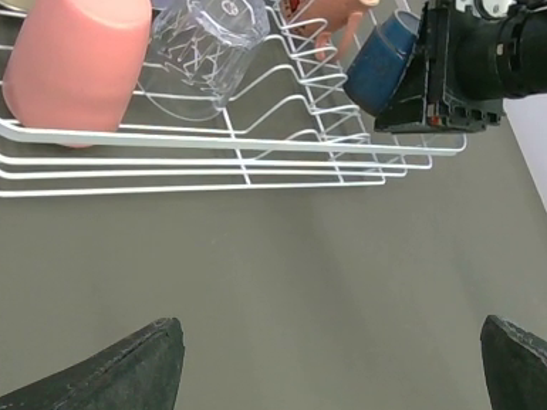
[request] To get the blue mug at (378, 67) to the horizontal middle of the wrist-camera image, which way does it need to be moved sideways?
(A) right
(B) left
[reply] B
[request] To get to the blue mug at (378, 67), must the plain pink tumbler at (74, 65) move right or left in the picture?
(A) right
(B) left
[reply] A
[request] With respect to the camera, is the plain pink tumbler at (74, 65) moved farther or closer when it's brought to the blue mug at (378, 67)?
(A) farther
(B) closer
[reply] A
